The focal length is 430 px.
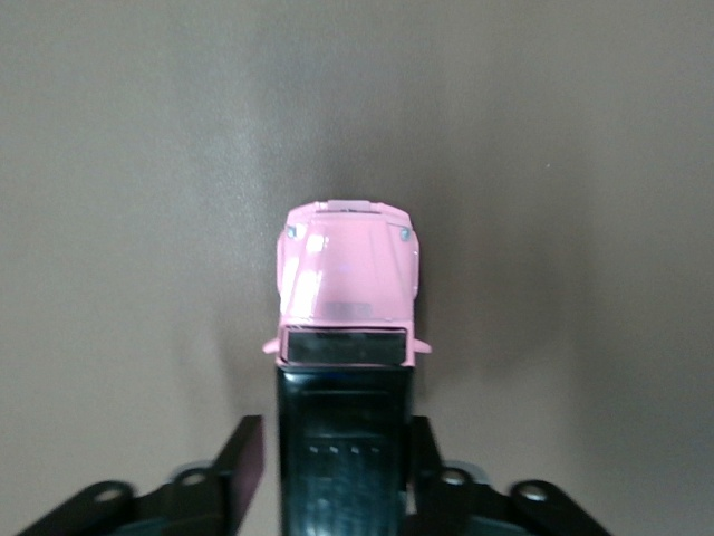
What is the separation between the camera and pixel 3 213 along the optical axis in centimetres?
17.1

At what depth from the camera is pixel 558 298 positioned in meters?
0.180

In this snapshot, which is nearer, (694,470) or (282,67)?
(282,67)

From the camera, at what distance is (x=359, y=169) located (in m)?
0.171

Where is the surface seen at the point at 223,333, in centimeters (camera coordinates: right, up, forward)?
(-5.7, -2.5, 17.9)

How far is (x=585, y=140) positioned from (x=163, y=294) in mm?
181

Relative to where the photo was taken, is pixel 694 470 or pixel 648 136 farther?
pixel 694 470

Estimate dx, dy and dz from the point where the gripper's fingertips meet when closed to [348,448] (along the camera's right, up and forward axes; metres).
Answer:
(0.007, 0.011, -0.038)

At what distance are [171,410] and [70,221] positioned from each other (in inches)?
3.44

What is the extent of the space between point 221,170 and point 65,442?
0.445 feet

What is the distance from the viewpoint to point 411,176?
6.75 inches

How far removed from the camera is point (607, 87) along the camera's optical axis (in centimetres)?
16.8

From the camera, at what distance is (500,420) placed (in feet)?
0.614

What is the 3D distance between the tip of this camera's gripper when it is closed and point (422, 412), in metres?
0.043

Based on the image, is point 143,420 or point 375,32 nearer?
point 375,32

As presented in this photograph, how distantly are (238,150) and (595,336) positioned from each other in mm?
166

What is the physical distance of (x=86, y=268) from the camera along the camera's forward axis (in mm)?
174

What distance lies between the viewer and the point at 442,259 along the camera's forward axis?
0.177 m

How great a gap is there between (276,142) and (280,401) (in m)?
0.098

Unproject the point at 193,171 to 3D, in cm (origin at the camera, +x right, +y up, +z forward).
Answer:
(-6.6, 4.0, 17.0)

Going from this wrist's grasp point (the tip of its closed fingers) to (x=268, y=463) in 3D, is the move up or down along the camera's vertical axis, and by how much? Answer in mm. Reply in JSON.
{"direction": "down", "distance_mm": 20}

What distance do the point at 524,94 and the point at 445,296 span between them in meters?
0.085

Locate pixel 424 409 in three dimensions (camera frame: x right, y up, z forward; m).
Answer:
(0.028, -0.059, 0.186)

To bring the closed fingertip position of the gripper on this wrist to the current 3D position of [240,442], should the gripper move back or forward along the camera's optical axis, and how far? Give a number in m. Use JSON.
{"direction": "back", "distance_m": 0.025}

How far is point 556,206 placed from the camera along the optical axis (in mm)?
174
